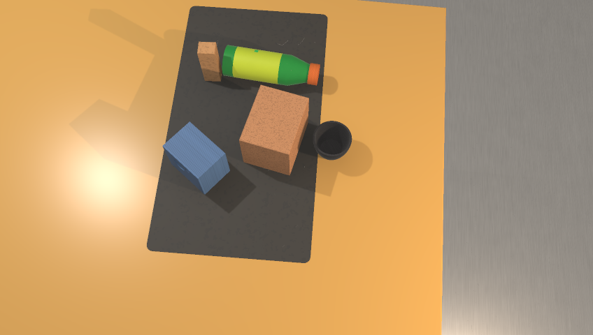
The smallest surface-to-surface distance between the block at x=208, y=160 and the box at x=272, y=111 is 2.2 centimetres.
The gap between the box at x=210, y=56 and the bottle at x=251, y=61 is 0.5 centimetres.
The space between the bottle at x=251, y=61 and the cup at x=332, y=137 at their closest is 6.8 centimetres.
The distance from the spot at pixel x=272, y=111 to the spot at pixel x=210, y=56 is 12.2 centimetres.
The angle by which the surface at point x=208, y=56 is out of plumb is 1 degree.
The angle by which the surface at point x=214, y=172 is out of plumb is 0 degrees.
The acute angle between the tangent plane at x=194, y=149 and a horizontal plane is 0 degrees.
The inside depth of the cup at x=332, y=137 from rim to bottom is 3.4 centimetres.
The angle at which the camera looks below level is 68 degrees.
